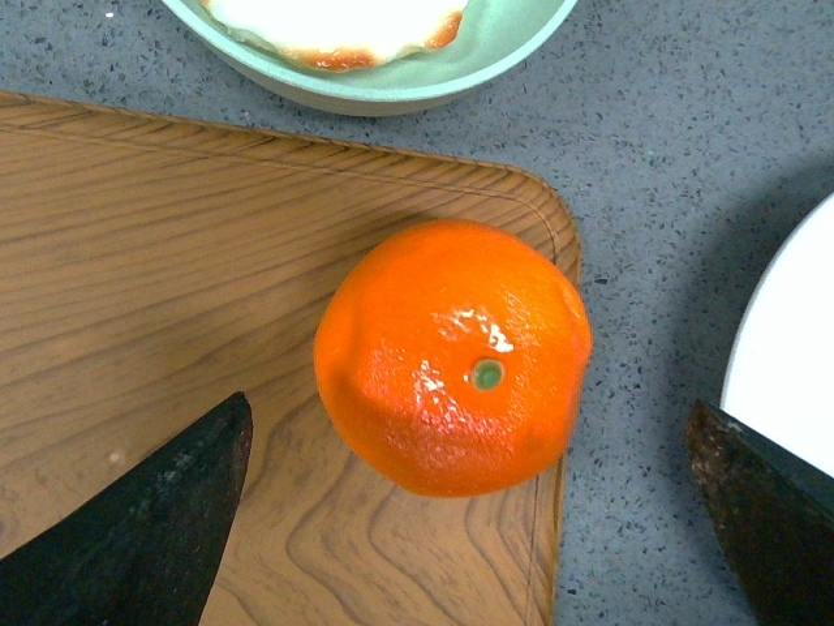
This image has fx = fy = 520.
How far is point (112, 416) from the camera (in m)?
0.156
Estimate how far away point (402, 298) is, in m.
0.123
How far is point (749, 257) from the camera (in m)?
0.214
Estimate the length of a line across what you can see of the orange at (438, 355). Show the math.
Actual size ≈ 6.9 cm
Edges: (318, 328), (580, 387)
Size in pixels = √((580 - 318)² + (387 - 328)²) = 269 px
